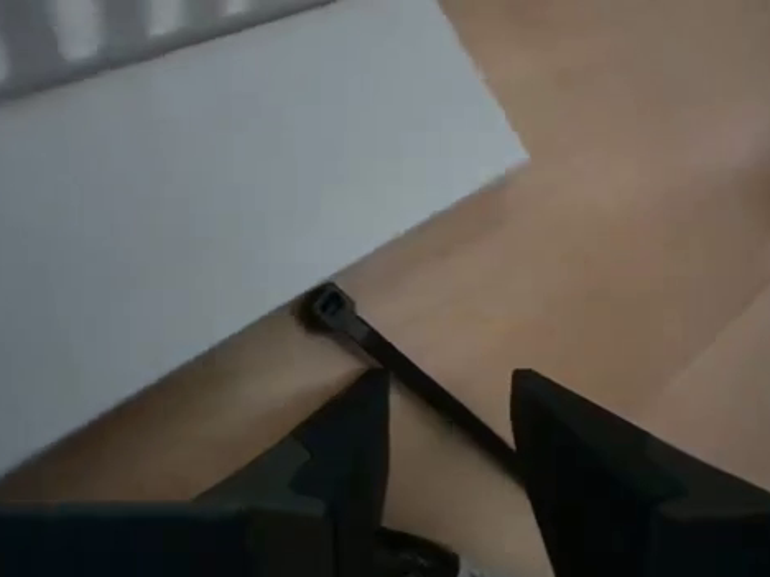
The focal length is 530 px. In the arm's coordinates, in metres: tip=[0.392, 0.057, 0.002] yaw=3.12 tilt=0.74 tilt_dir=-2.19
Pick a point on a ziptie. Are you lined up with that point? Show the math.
Ziptie: pixel (405, 375)
Going straight down, the gripper lands at: (450, 393)
Gap right in the image ≈ -0.010 m
Gap up in the image ≈ 0.004 m
Image right, in the arm's axes = (cos(yaw), sin(yaw)) = (cos(3.12), sin(3.12)) = (-1.000, 0.022)
Image up, in the arm's axes = (-sin(yaw), cos(yaw)) = (-0.022, -1.000)
Move = gap right × image right + gap up × image up = -0.010 × (-1.000, 0.022) + 0.004 × (-0.022, -1.000) = (0.010, -0.004) m
Target = tip + move = (0.392, 0.057) + (0.010, -0.004) = (0.402, 0.053) m
Distance to move = √(0.010² + (-0.004)²) = 0.011 m
Lined up (within 0.02 m)? 0.011 < 0.02, so yes
